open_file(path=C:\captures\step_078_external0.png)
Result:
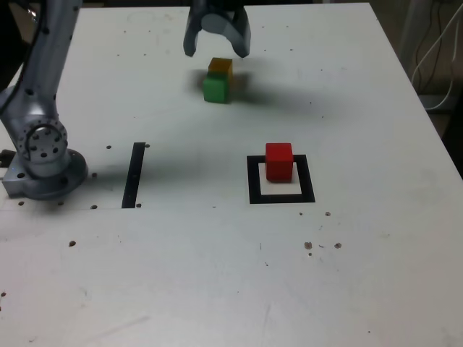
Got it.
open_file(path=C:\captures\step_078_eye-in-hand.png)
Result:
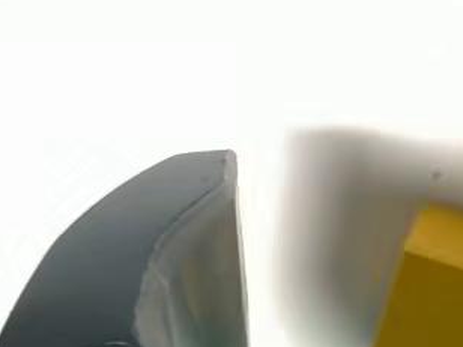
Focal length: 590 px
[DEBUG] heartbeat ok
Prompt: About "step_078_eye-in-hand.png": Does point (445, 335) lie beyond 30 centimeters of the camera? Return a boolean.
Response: False

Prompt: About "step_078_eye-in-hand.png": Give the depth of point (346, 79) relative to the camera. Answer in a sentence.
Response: From the look of it, point (346, 79) is 18.7 centimeters from the camera.

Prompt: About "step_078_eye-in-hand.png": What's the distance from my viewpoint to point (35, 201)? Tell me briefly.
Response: Point (35, 201) is at a depth of 26.0 centimeters.

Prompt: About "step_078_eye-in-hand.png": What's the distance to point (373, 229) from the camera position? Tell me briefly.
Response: The camera's distance to point (373, 229) comes out to 19.7 centimeters.

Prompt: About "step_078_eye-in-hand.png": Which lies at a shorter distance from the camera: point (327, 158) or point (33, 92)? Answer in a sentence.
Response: For point (327, 158) versus point (33, 92), closer to the camera is point (327, 158).

